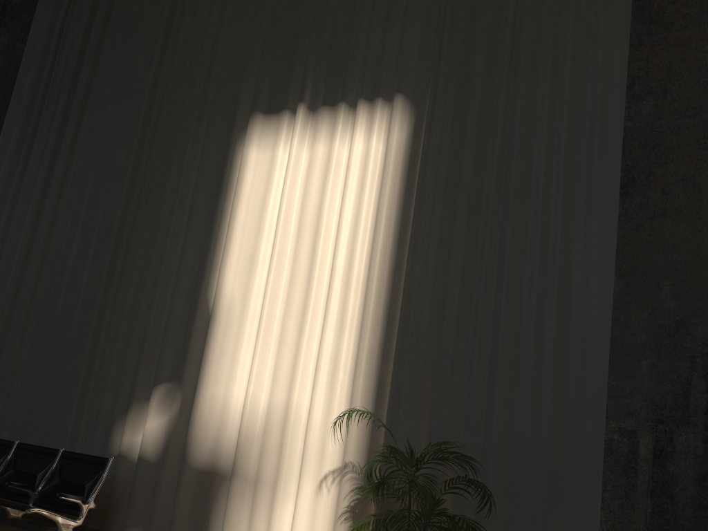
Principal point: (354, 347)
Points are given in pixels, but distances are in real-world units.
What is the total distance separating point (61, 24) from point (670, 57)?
7446mm

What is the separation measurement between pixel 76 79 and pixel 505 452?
7072mm

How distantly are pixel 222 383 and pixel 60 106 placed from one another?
4.61 meters

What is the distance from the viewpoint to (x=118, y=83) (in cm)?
732

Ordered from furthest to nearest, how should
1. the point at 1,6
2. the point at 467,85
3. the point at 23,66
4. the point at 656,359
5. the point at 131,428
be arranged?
the point at 1,6 > the point at 23,66 > the point at 131,428 > the point at 467,85 > the point at 656,359

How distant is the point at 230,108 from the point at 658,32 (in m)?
4.10

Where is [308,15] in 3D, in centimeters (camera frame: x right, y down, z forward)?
(-48, -346, 633)

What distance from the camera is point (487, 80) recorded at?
17.3ft

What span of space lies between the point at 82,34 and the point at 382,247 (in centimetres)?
552

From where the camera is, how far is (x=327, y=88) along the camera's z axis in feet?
19.6

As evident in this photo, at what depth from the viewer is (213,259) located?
6097 millimetres

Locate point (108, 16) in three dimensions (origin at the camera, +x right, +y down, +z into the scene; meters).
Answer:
(-3.13, -4.22, 7.75)

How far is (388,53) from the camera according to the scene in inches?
227

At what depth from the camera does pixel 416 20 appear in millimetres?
5730

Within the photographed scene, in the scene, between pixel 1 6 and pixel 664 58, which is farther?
pixel 1 6

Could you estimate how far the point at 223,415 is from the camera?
5578 mm

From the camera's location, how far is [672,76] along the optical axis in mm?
4778

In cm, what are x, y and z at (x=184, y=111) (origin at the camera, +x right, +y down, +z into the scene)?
(-187, -261, 673)

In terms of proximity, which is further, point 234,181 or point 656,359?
point 234,181

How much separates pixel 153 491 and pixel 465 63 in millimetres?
4840

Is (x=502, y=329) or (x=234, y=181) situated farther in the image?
(x=234, y=181)

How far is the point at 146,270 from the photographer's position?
21.0ft

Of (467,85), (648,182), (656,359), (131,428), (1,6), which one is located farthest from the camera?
(1,6)
